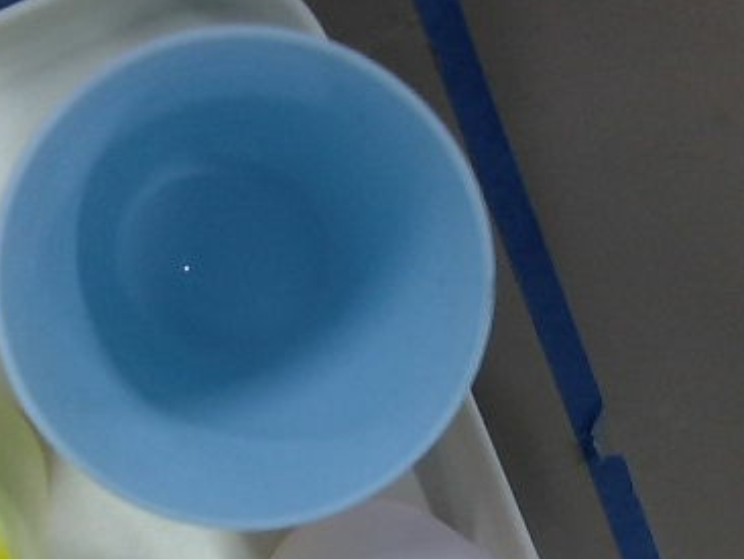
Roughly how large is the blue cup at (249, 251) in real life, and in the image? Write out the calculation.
Actual size ≈ 7.4 cm
Edges: (183, 519), (303, 36)
Size in the image = √((303 - 183)² + (519 - 36)²) = 498 px
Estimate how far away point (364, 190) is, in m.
0.18
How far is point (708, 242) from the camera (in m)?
0.24
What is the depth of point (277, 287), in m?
0.22
